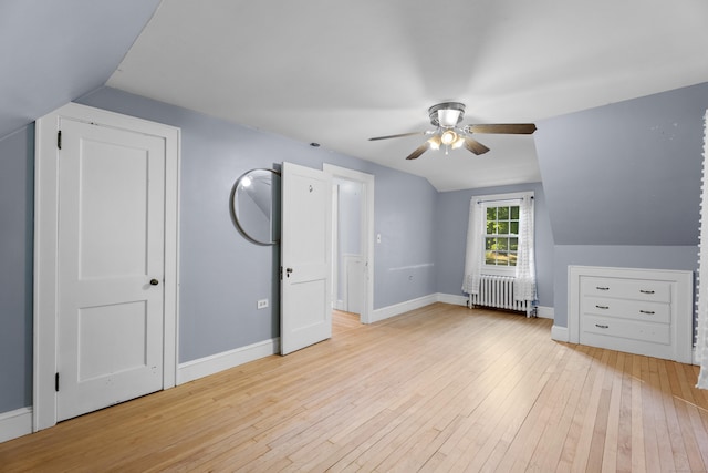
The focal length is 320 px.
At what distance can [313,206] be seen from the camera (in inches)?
151

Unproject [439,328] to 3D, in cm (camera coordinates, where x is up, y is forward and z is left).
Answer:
(-131, 457, -122)

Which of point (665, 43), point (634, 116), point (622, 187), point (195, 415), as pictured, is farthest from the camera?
point (622, 187)

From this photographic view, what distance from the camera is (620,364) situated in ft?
10.8

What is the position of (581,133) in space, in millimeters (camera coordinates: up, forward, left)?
(989, 3082, -2186)

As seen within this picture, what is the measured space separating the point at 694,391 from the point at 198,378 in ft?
14.1

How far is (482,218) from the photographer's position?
5969mm

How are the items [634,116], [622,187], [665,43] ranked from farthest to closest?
1. [622,187]
2. [634,116]
3. [665,43]

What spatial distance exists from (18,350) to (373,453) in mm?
2381

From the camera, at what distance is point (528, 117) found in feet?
10.1

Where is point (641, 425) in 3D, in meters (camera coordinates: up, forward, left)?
(-1.31, 2.21, -1.98)

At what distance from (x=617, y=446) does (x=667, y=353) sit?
226 centimetres

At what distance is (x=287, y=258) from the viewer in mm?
3537

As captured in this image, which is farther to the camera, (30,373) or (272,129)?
(272,129)

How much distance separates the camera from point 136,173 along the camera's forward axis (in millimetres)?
2580

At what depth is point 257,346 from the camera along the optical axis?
3377 millimetres

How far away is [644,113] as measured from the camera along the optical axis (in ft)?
8.96

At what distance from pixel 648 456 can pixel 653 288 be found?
2380 mm

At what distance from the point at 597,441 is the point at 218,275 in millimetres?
3177

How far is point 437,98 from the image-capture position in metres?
2.62

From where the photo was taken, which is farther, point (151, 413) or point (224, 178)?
point (224, 178)

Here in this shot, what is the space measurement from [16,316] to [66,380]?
549mm
